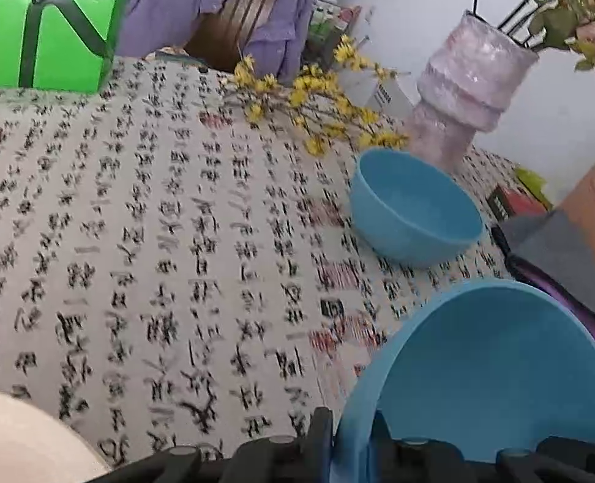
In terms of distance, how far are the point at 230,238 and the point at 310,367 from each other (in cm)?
14.0

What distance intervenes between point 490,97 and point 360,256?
1.049 feet

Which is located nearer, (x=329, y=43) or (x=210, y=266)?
(x=210, y=266)

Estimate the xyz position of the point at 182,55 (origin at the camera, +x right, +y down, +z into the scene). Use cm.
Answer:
(-26.5, -42.5, 95.9)

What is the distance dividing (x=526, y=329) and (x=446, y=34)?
1.379 m

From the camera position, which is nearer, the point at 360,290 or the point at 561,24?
the point at 360,290

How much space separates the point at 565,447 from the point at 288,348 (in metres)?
0.218

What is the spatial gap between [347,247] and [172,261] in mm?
177

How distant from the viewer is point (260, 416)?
28.8 cm

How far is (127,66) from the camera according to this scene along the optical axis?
598 millimetres

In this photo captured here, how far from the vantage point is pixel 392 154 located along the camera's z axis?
490 millimetres

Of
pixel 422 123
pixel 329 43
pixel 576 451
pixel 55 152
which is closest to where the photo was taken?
pixel 576 451

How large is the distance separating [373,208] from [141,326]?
0.223m

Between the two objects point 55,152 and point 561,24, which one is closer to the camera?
point 55,152

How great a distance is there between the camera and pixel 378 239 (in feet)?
1.394

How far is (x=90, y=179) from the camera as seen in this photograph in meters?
0.403

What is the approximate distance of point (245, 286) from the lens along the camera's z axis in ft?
1.218

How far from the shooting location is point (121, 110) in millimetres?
505

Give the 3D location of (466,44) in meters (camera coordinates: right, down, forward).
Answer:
(0.220, -0.277, 0.555)

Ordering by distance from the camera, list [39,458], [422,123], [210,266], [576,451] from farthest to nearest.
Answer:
[422,123], [210,266], [39,458], [576,451]

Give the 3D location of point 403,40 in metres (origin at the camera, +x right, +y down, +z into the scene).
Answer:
(0.364, -0.748, 1.535)

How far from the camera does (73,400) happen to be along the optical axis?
0.820 ft

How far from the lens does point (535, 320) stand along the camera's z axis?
18.0 cm
